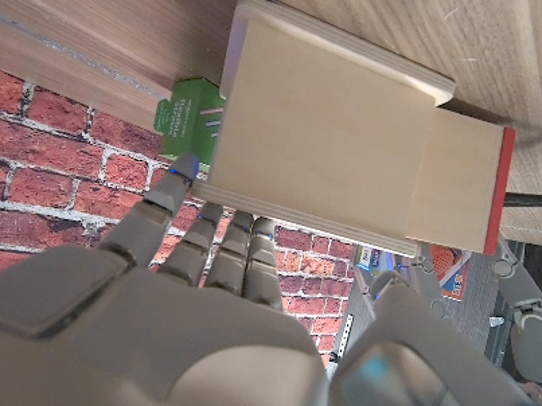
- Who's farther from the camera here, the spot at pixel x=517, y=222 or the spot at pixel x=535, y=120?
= spot at pixel x=517, y=222
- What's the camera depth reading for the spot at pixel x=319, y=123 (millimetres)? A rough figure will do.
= 133
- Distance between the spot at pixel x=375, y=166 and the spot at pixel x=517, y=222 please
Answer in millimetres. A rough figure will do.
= 421
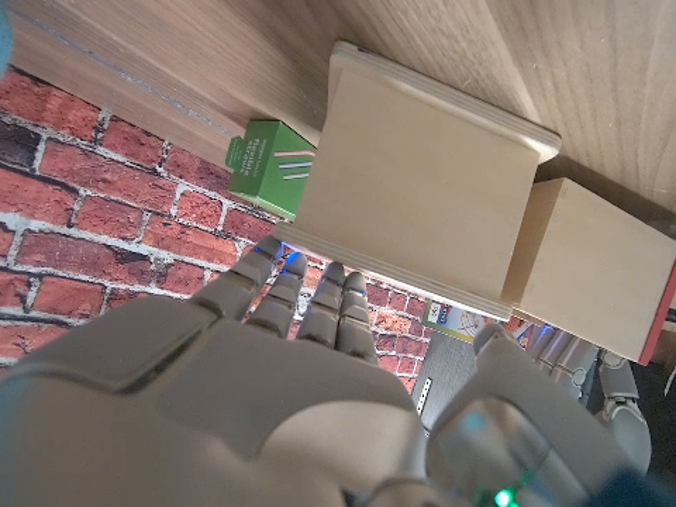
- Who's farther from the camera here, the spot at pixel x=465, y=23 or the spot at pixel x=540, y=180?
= spot at pixel x=540, y=180
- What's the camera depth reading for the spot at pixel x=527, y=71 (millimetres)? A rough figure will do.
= 146
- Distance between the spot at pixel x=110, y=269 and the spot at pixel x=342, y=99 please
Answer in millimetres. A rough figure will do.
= 621
